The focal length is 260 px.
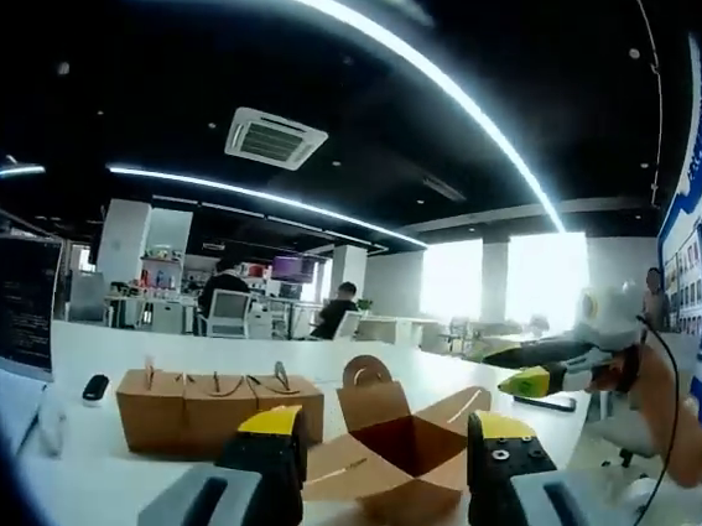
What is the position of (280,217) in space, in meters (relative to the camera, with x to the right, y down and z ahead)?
(-1.471, -0.966, 5.261)

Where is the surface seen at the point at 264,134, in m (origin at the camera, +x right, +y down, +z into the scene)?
(-0.863, -1.264, 2.236)

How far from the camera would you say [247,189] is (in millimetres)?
3788

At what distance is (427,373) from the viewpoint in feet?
2.591

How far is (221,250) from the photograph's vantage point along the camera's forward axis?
5.729 metres

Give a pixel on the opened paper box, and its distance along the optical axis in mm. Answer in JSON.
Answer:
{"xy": [401, 452], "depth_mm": 247}

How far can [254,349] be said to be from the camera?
90.0cm

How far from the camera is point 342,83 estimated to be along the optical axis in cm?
192.4

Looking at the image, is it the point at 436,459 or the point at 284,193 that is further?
the point at 284,193

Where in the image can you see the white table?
[102,483]

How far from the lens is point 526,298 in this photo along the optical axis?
12.499 feet

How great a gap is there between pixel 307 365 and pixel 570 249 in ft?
15.625

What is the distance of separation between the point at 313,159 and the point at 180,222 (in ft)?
7.642

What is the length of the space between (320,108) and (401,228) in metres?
3.518

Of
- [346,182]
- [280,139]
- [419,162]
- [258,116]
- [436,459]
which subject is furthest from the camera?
[346,182]

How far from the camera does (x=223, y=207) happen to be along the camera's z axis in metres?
4.779

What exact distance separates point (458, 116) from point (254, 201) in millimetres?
3794

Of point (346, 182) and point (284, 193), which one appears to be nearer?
point (346, 182)

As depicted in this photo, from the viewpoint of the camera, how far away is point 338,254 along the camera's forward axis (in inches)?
231.69
